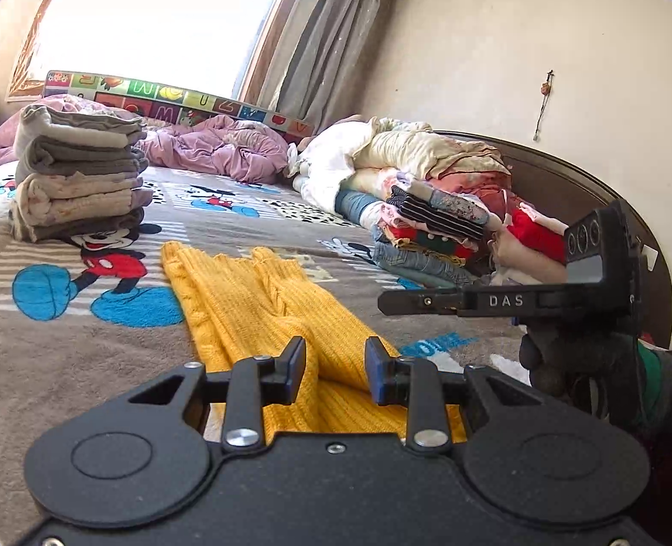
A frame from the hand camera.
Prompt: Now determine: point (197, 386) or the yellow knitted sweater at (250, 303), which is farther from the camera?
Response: yellow knitted sweater at (250, 303)

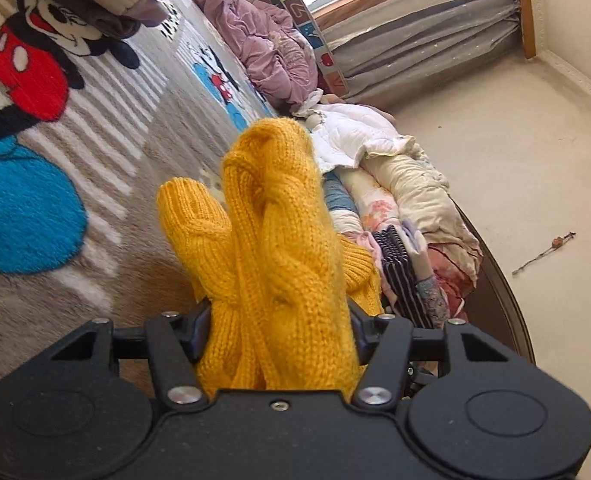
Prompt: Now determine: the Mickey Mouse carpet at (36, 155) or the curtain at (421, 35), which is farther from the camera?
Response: curtain

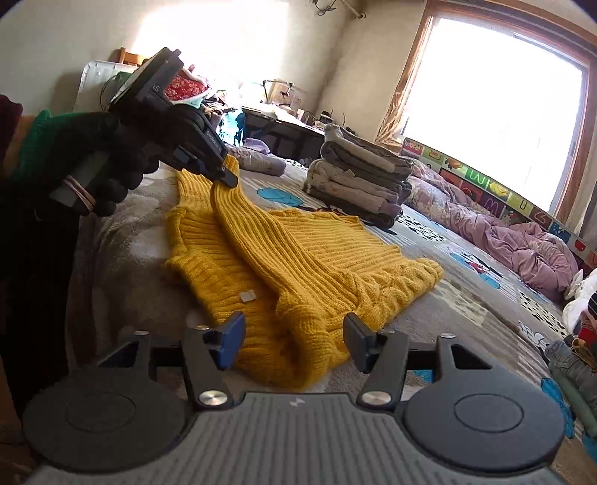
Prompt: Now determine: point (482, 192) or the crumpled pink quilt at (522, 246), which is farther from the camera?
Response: point (482, 192)

